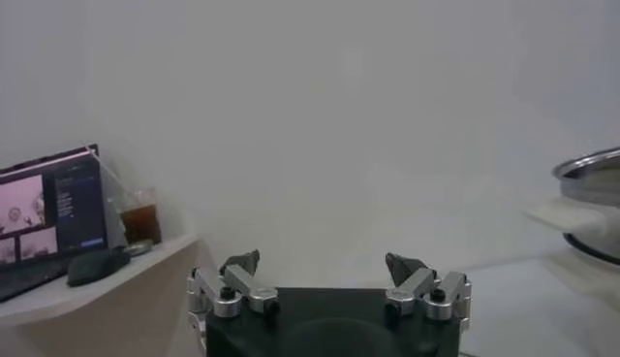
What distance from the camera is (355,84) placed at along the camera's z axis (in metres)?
0.658

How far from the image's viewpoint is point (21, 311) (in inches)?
16.22

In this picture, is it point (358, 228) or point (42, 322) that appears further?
point (42, 322)

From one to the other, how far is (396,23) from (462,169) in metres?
0.320

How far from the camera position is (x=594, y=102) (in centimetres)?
59.7

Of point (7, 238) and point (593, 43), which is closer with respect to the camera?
point (593, 43)

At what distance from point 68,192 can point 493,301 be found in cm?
92.3

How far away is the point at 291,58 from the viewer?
2.201 ft

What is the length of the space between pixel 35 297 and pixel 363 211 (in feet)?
1.899

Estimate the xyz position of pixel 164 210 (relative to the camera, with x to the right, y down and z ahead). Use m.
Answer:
(-0.355, 0.075, 0.764)

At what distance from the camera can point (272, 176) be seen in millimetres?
709

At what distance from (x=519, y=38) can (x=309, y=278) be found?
0.650 m

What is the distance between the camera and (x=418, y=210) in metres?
0.669

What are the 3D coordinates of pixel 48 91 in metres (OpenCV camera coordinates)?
(-0.643, -0.215, 0.771)

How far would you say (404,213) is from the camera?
675 mm

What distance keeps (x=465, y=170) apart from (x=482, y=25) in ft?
0.920

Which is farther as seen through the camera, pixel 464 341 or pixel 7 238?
pixel 7 238

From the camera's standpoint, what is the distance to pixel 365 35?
0.643 metres

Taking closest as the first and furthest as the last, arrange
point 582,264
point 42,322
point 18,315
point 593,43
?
point 582,264 → point 18,315 → point 593,43 → point 42,322

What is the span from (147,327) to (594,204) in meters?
0.928

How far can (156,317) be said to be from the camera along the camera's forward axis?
0.804 m

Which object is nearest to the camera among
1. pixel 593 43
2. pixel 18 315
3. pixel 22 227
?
pixel 18 315

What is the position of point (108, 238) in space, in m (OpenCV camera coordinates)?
(-0.474, 0.135, 0.735)
